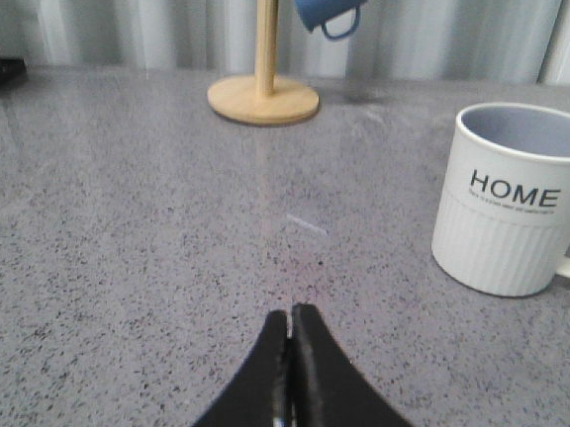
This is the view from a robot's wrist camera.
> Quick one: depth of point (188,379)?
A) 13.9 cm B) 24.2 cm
B
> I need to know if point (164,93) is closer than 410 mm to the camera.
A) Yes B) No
B
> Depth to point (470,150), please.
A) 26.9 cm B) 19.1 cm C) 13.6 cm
A
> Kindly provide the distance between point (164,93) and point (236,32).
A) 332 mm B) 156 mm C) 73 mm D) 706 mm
B
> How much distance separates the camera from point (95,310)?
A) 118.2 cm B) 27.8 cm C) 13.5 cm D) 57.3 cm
B
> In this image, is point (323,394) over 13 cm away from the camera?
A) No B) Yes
A
